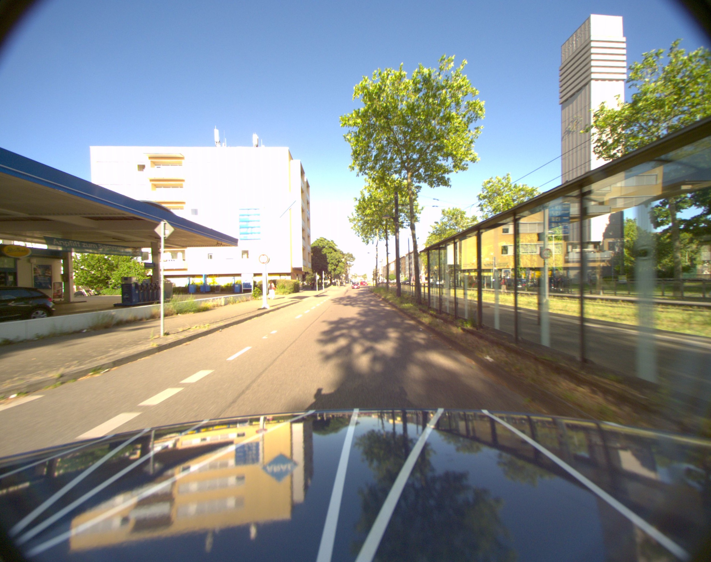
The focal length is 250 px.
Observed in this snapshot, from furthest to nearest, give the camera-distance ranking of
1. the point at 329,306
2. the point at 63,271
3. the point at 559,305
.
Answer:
1. the point at 63,271
2. the point at 329,306
3. the point at 559,305

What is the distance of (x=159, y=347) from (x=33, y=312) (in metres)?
7.17

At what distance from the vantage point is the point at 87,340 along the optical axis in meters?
7.16

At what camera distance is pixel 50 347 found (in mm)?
6447

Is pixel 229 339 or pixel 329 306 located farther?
pixel 329 306

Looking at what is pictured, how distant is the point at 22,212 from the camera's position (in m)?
10.4

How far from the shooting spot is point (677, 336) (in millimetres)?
5990

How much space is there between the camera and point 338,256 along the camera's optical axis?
69.8m

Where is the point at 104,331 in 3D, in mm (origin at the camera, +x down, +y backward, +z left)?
(1567, -8182, 8276)

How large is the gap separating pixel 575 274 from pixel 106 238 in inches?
2245

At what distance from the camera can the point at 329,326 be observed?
9.46 metres

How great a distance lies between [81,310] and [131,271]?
18730mm

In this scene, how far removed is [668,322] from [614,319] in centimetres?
118

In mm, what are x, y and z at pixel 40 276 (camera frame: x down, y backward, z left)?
(-493, -17170, 21744)

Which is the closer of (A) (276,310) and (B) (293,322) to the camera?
(B) (293,322)

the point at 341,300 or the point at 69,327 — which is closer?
the point at 69,327

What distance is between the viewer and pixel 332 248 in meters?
68.7

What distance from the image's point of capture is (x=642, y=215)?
8.09 feet

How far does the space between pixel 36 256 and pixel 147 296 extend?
758 centimetres

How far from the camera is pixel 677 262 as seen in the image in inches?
466

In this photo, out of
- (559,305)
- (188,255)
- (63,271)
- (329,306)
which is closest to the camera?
(559,305)

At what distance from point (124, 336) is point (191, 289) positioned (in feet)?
86.1

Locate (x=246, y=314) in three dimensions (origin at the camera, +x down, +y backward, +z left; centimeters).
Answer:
(154, -1264, 559)
